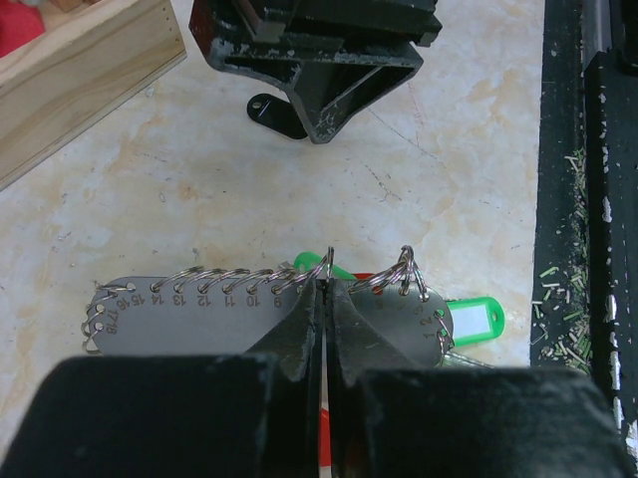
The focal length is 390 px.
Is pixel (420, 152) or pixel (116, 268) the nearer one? Pixel (116, 268)
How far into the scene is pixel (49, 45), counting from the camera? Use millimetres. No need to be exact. 207 mm
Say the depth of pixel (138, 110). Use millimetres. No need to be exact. 257 mm
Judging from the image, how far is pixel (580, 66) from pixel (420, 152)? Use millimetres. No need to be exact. 182 mm
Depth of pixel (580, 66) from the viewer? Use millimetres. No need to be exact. 314 mm
